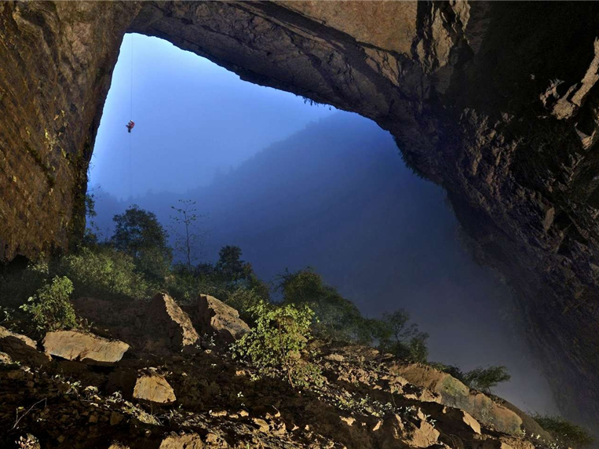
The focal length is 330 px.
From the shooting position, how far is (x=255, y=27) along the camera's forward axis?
829 inches

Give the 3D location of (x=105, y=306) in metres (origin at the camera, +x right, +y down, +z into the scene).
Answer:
(-6.38, 2.70, 10.87)

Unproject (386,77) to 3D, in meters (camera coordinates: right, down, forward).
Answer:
(5.81, -9.82, 22.35)

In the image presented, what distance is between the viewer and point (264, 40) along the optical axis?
72.6 ft

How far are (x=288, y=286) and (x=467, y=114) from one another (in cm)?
1586

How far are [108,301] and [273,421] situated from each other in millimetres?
8112

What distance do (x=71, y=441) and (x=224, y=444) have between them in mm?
1920

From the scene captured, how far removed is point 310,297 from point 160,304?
14.0 m

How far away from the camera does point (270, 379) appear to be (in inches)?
316

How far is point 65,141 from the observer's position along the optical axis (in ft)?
45.5

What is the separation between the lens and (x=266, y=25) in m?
20.9

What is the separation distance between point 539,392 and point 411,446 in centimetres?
4687

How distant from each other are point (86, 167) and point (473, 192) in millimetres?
24735

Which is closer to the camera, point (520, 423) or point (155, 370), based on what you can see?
point (155, 370)

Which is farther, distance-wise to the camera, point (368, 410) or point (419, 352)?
point (419, 352)

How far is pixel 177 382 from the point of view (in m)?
6.54

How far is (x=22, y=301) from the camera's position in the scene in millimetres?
9160

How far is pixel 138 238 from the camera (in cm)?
2485

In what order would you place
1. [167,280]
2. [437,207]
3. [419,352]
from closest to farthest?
[419,352]
[167,280]
[437,207]

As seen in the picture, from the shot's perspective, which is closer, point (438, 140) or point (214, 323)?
point (214, 323)

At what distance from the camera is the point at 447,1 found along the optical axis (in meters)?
16.8

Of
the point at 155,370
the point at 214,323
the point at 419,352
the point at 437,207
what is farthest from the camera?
the point at 437,207

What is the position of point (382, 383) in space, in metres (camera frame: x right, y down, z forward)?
(2.41, 4.62, 9.71)
